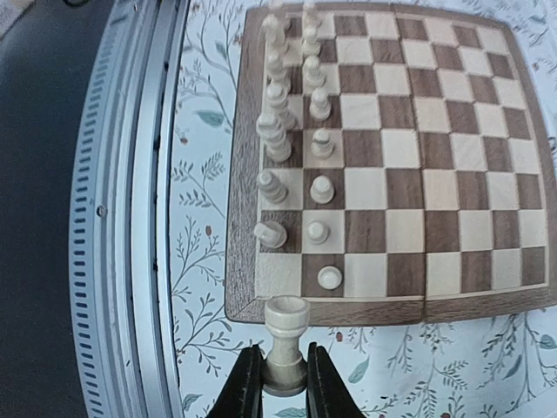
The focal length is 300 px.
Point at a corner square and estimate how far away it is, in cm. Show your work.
Location: (279, 274)
Opposite edges: (256, 275), (300, 276)
Size in pixels = √((300 − 256)² + (276 − 275)²) = 44 px
Real size ≈ 3.1 cm
Distance = focal length × real size ÷ size in pixels = 300 × 3.1 ÷ 44 = 21.1 cm
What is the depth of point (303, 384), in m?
0.07
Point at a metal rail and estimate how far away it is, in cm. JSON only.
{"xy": [139, 209], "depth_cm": 25.4}
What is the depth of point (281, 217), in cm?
21.1
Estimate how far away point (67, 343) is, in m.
0.24
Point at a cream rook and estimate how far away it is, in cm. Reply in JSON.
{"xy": [286, 345], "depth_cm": 8.0}
